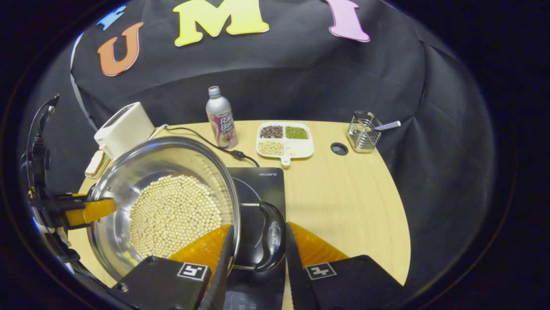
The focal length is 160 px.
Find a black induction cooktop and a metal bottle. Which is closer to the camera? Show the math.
Black induction cooktop: at (254, 284), depth ≈ 16.9 cm
Metal bottle: at (220, 117), depth ≈ 38.0 cm
Depths: 16.9 < 38.0
Closer to the camera: black induction cooktop
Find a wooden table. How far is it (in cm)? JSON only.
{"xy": [349, 204], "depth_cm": 29.9}
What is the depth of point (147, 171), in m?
0.25
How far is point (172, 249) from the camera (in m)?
0.17
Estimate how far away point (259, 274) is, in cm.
18.1
